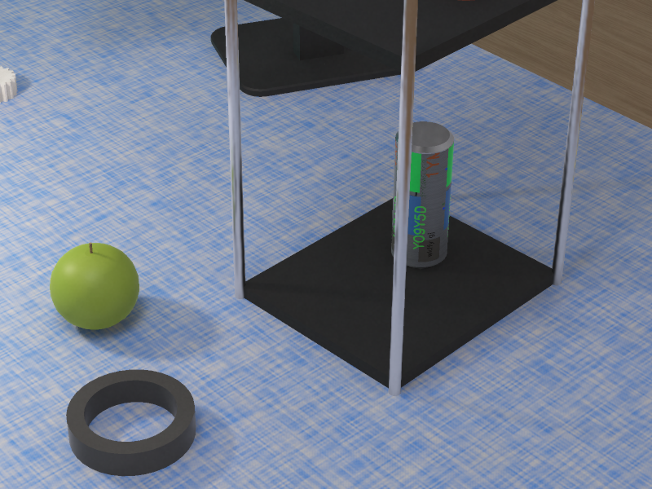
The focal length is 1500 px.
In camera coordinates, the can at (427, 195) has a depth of 1.36 meters.
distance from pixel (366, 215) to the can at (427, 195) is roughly 0.14 meters
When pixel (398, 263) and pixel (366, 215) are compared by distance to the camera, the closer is pixel (398, 263).
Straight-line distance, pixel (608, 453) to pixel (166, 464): 0.36 meters.
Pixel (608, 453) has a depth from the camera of 1.22 meters.
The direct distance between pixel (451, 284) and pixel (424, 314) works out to 0.05 meters.
